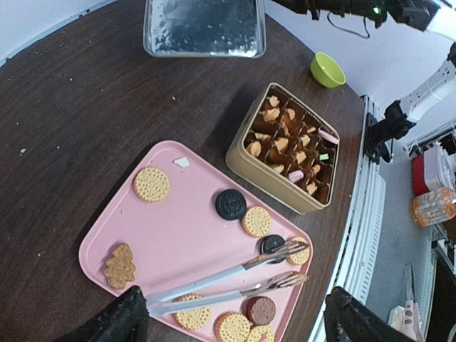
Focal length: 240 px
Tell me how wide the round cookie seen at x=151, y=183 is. Best guess: 4.7 cm.
